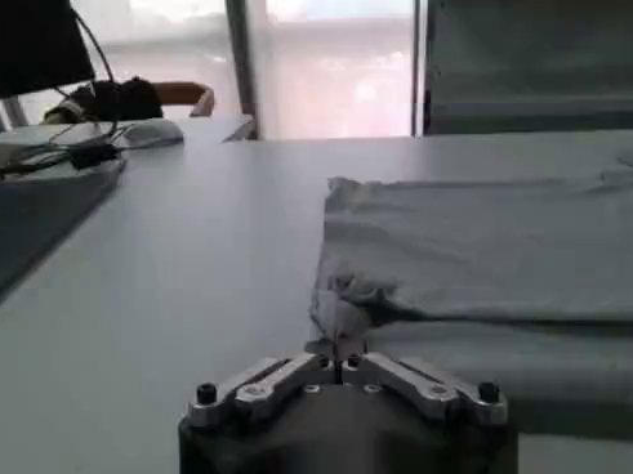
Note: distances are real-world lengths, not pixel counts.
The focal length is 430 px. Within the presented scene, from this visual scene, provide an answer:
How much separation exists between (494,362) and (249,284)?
0.597ft

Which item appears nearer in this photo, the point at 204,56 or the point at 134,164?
the point at 134,164

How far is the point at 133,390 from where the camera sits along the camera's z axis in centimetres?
23.6

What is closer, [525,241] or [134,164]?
[525,241]

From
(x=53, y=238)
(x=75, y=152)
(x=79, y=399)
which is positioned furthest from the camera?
(x=75, y=152)

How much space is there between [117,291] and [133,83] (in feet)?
5.158

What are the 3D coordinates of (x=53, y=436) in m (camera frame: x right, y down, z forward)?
(-0.135, 0.102, 0.212)

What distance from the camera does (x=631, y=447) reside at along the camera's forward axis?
18.6cm

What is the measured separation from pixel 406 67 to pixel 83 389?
1.618m

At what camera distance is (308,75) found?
170.6cm

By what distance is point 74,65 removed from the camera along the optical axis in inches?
33.46

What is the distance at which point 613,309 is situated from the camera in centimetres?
24.1

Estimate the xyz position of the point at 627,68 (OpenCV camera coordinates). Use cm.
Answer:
(91.9, -49.8, 127.3)

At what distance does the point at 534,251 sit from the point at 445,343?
13.1cm

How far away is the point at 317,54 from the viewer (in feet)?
5.452

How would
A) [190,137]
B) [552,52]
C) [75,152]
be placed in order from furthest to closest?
[552,52], [190,137], [75,152]

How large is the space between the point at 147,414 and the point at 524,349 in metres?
0.200

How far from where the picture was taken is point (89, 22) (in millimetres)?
1781

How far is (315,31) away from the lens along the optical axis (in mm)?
1625

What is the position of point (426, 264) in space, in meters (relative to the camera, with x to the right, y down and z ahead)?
(0.077, 0.020, 0.303)

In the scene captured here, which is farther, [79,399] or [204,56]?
[204,56]

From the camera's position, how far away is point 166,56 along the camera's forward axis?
1.792m

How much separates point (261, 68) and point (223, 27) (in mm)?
215
